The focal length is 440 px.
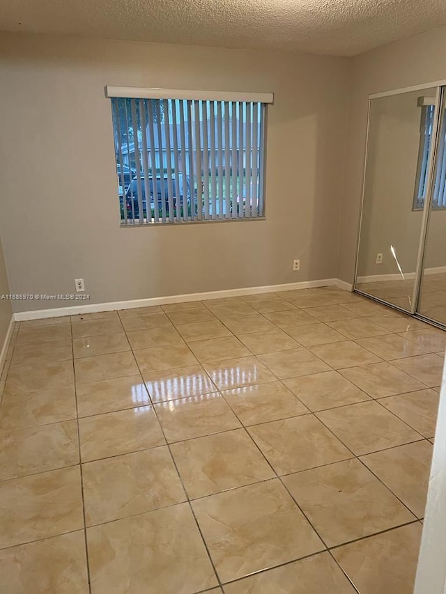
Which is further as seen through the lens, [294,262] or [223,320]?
[294,262]

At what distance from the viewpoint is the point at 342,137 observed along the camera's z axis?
4.48 m

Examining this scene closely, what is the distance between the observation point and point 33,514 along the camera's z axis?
5.69 ft

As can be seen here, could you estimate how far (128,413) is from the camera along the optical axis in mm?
2424

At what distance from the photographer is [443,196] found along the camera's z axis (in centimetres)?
359

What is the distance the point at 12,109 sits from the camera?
11.3 ft

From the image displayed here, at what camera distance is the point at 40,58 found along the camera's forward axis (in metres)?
3.41

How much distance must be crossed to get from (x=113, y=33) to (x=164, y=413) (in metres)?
2.86

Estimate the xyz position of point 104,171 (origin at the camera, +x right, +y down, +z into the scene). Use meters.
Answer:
(-1.01, -1.07, 3.78)

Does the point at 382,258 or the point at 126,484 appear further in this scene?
the point at 382,258

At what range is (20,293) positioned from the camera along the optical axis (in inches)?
150

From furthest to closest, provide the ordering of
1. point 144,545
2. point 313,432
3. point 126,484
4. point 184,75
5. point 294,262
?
1. point 294,262
2. point 184,75
3. point 313,432
4. point 126,484
5. point 144,545

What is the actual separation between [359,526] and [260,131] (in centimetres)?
353

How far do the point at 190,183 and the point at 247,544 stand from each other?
124 inches

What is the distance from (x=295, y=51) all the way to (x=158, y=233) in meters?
2.08

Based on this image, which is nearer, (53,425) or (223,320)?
(53,425)

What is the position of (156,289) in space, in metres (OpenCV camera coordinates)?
(-0.64, -0.07, 4.23)

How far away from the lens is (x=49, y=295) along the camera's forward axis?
3896 mm

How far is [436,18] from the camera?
121 inches

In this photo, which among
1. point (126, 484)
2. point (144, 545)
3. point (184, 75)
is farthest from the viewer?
point (184, 75)

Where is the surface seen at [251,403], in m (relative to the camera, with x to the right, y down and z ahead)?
(0.16, 0.61, 2.51)

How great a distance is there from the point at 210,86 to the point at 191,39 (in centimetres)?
43

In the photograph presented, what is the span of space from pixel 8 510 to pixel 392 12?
142 inches
